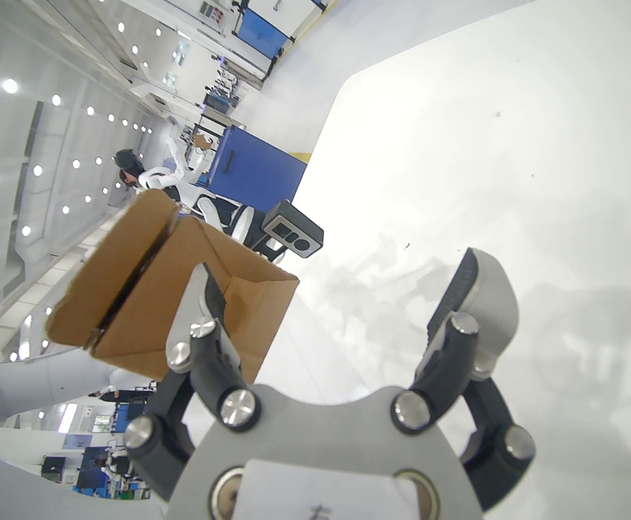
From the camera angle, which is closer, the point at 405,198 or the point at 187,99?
the point at 405,198

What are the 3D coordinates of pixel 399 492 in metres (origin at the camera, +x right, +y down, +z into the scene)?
(0.014, 0.047, 0.042)

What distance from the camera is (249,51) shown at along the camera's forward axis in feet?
15.117

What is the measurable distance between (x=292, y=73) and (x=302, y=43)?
590 millimetres

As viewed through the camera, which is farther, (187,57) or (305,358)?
(187,57)

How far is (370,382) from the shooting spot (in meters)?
0.332

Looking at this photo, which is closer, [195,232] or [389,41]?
[195,232]

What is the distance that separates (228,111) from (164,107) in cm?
140.6

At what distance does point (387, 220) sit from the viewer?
15.67 inches

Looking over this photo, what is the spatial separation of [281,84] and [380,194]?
4474 millimetres

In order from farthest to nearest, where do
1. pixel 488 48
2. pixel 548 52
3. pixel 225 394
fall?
pixel 488 48
pixel 548 52
pixel 225 394

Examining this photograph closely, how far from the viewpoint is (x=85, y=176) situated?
15.627 feet

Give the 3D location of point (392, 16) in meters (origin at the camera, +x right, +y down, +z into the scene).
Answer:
(0.543, -1.860, 1.836)

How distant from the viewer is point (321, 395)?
40.2cm

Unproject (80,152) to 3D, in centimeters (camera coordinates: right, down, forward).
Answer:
(-523.5, -199.3, 460.2)

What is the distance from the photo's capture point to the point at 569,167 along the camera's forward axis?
227mm

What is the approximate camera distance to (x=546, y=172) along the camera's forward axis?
0.242 meters

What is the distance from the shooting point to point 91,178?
15.963ft

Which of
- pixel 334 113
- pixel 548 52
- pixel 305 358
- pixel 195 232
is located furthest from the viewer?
pixel 334 113

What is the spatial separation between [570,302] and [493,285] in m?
0.204

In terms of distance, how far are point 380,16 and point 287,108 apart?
5.472 feet

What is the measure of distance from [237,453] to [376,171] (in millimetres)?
469

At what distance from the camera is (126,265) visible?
0.108 metres
